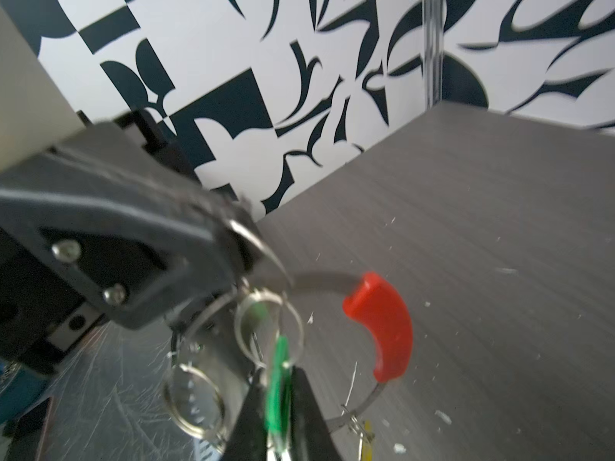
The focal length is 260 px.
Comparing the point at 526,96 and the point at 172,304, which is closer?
the point at 172,304

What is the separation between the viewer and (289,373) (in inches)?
3.42

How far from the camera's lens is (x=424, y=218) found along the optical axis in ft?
1.669

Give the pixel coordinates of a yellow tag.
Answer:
[367, 450]

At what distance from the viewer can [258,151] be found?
66.6cm

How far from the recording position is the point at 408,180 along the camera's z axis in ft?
1.956

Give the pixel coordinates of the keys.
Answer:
(268, 325)

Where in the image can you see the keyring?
(322, 279)

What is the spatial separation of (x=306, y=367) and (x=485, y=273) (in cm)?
29.4

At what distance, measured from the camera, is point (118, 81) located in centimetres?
46.6

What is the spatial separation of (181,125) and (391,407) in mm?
615

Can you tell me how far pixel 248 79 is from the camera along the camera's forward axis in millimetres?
576

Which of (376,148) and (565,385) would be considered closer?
(565,385)

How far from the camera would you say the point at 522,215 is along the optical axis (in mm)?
454

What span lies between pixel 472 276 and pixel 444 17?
2.087 feet

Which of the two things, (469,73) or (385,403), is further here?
(469,73)

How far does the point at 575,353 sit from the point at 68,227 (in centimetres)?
45.7

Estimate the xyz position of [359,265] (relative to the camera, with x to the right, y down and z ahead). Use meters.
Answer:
(0.090, 0.061, 0.481)

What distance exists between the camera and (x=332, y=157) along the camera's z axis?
778 mm

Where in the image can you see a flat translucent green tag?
(280, 355)

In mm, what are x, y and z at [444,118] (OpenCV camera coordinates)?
(353, -274, 718)
